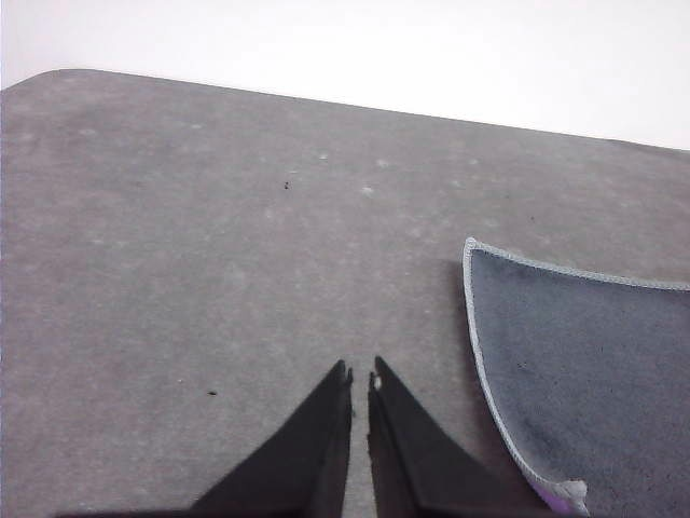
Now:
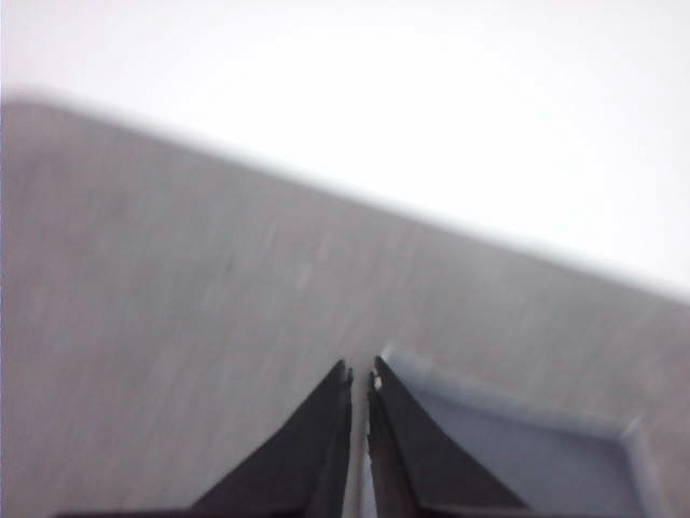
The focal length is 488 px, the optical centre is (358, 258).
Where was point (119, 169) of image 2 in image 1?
[161, 116]
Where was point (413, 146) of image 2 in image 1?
[462, 39]
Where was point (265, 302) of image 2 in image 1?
[330, 215]
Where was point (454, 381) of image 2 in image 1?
[551, 266]
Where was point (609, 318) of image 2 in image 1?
out of view
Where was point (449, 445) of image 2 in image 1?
on the gripper
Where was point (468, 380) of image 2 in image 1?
[567, 263]
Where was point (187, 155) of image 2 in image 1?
[226, 96]
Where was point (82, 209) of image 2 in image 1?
[131, 154]
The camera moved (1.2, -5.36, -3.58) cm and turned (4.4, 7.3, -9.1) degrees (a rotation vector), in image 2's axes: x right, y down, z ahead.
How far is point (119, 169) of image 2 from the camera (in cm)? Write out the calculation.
In image 1: (161, 116)
Lens distortion: small
With the camera's turn undone = (161, 116) rotated by (-4.4, -7.3, 9.1) degrees = (114, 113)
Shift in y = 113 - 169 = -56 px
Pixels from centre = 113 - 258 = -145 px
Depth = (focal length * move down - pixels from centre * move ahead) / shift = (488 * (-5.36) - (-145) * (-3.58)) / (-56) = (-2615.68 - 519.1) / (-56) = -3134.78 / (-56) = 56.0 cm
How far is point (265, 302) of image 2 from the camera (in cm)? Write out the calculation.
In image 1: (330, 215)
Lens distortion: small
With the camera's turn undone = (330, 215) rotated by (-4.4, -7.3, 9.1) degrees = (272, 243)
Shift in y = 243 - 302 = -59 px
Pixels from centre = 243 - 258 = -15 px
Depth = (focal length * move down - pixels from centre * move ahead) / shift = (488 * (-5.36) - (-15) * (-3.58)) / (-59) = (-2615.68 - 53.7) / (-59) = -2669.38 / (-59) = 45.2 cm
